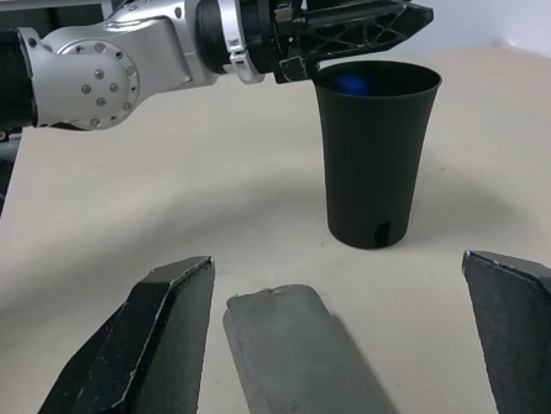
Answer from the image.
Along the optical axis, pixel [117, 237] is offset behind pixel [479, 320] by 28.1 cm.
Pixel [358, 171] is at a depth of 32.0 cm.
Going straight from pixel [117, 237] to pixel [361, 214] covers 18.5 cm.
